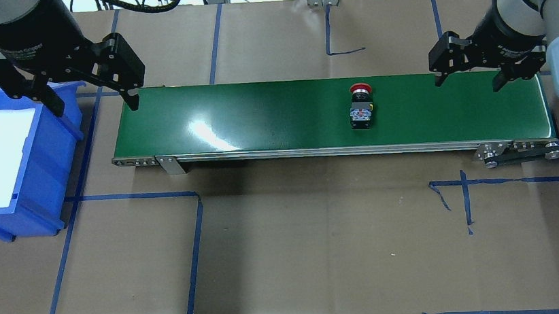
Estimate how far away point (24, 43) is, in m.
0.426
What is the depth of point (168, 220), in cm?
87.3
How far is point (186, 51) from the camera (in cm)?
104.2
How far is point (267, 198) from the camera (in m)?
0.878
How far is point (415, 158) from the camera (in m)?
0.902
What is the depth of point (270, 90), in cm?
90.0
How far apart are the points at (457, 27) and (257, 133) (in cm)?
51.0
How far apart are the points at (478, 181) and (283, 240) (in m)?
0.373
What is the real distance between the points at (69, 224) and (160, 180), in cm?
18.2
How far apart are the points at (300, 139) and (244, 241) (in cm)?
20.9
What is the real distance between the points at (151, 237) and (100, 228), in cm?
10.1
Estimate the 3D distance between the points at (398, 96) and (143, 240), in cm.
53.6
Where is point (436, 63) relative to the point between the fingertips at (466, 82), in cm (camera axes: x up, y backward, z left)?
1.0, 6.9, 6.2
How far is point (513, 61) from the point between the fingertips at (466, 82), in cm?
12.6
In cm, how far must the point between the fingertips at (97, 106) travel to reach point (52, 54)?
13.0
